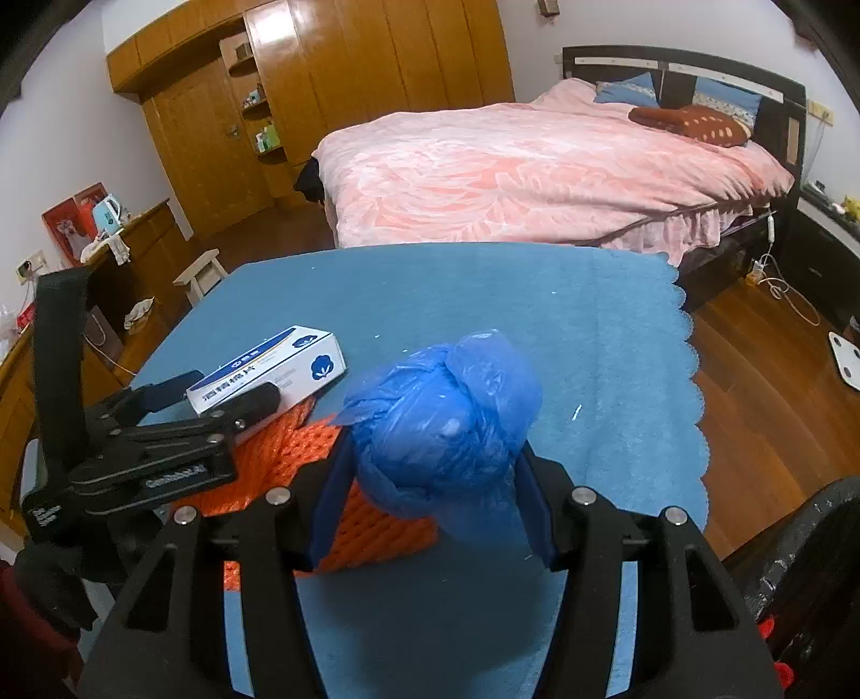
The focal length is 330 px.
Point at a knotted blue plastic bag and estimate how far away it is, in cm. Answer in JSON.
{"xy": [440, 423], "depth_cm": 9.9}
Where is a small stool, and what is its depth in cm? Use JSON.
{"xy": [204, 272], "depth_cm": 144.9}
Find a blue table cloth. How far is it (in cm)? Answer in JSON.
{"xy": [452, 620], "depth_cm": 11.3}
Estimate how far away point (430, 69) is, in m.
2.142
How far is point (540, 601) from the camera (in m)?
0.111
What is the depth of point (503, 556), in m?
0.131
